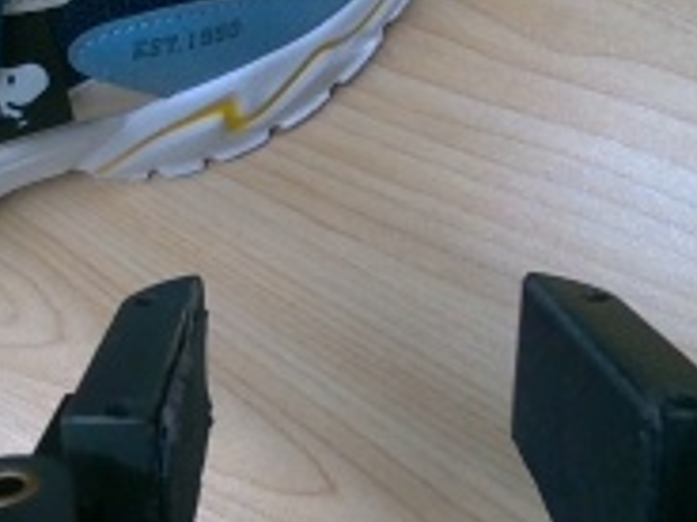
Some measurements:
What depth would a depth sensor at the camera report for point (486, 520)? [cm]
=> 18.1
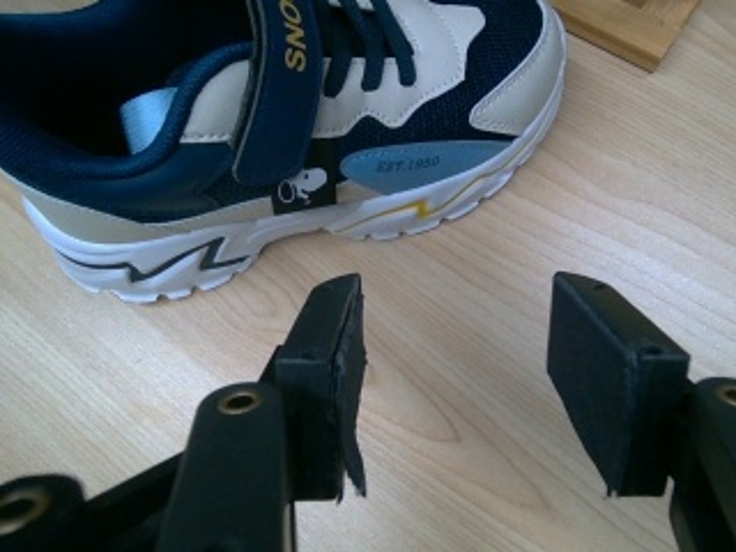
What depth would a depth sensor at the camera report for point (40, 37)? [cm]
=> 15.8
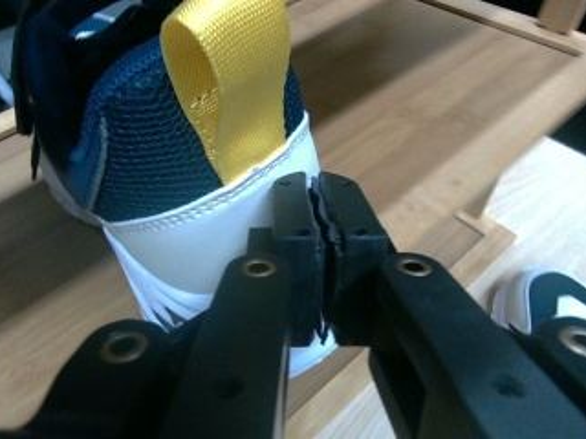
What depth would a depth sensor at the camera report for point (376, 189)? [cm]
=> 17.6
